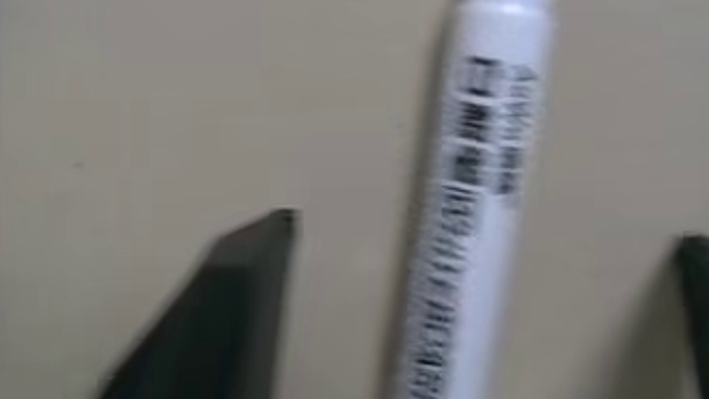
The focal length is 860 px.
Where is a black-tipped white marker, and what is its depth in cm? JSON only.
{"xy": [462, 270], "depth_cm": 13.7}
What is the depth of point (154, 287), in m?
0.147
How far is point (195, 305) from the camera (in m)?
0.092
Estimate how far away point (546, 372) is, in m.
0.146
